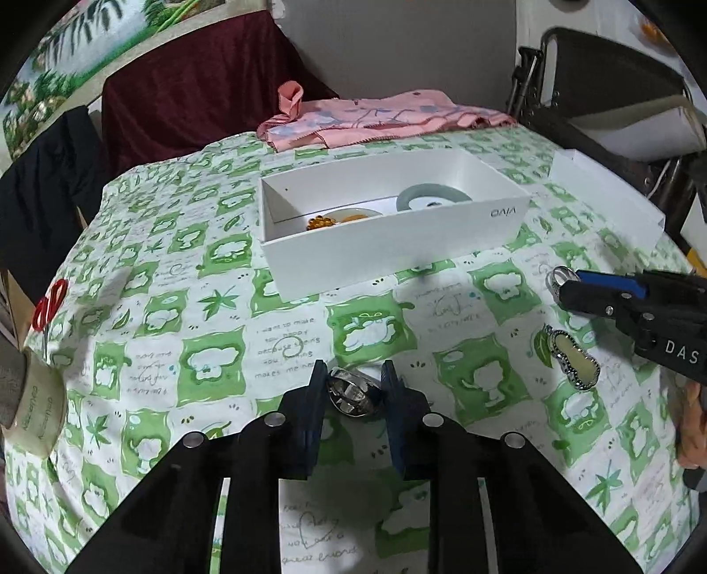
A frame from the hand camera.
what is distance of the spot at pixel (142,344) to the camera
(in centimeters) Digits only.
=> 14.3
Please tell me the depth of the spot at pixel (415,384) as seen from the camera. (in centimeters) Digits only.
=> 12.5
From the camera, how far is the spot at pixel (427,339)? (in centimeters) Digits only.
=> 14.1
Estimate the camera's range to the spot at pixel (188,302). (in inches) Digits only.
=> 6.6
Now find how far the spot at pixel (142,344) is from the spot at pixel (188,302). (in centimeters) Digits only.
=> 4.7
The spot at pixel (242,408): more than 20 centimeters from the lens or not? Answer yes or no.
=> No.
